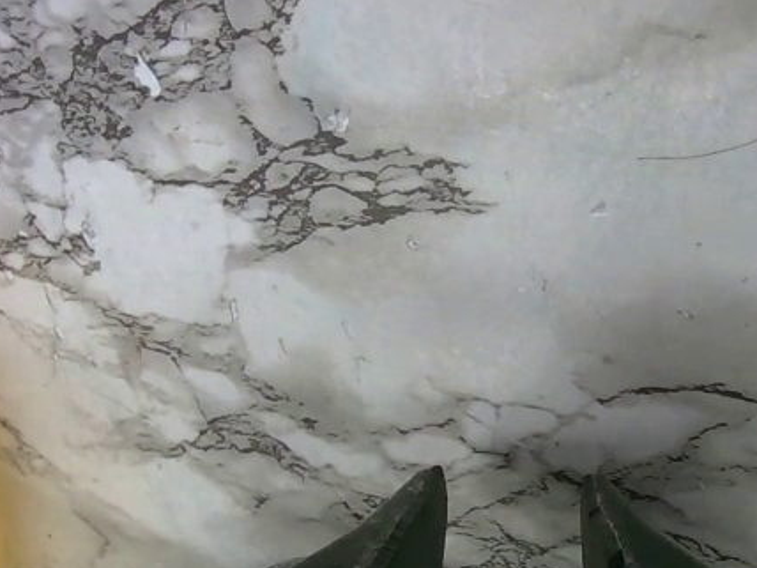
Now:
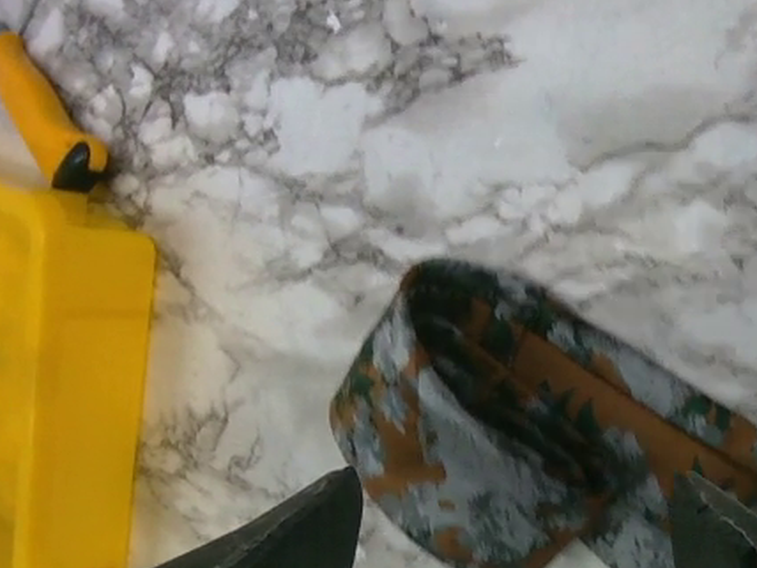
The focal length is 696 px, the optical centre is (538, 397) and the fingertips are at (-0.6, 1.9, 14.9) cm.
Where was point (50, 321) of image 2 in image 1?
out of view
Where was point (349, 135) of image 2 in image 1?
[207, 270]
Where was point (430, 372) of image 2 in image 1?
out of view
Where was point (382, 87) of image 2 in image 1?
[250, 205]
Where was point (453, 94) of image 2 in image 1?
[371, 239]
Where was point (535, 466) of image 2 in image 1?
out of view
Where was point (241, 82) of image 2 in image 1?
[14, 150]
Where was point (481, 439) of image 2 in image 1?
out of view
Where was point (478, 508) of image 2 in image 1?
out of view
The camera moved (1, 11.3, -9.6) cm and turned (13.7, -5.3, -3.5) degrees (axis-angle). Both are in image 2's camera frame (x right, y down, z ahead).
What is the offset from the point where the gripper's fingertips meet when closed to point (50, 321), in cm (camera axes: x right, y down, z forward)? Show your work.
In image 1: out of view, so can't triangulate
Depth ~ 30.1 cm
Right of the camera ~ -21.4 cm
Down from the camera ~ -3.4 cm
Offset = (right, down, depth) - fingertips = (-21.4, -3.4, 30.1) - (-0.6, 1.9, 14.9) = (-20.8, -5.3, 15.2) cm
Between the fingers? no
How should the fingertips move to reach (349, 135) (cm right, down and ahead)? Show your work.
In image 1: (207, 270)
Lens distortion: small
With the camera's turn undone = (207, 270) rotated by (-13.7, 5.3, 3.5) degrees = (291, 423)
Disparity in y = 423 - 135 = 288 px
Pixels from centre = 423 - 397 = 26 px
Depth = (focal length * move down - pixels from centre * move ahead) / disparity = (696 * 11.3 - 26 * (-9.6)) / 288 = (7864.8 - (-249.6)) / 288 = 8114.4 / 288 = 28.2 cm
Right of the camera = (x - centre x) * depth / focal length = (349 - 538) * 28.2 / 696 = -7.7 cm
Down from the camera = (y - centre y) * depth / focal length = (135 - 397) * 28.2 / 696 = -10.6 cm
Offset = (right, down, depth) - fingertips = (-7.7, -10.6, 28.2) - (-0.6, 1.9, 14.9) = (-7.1, -12.5, 13.3) cm
Between the fingers? no
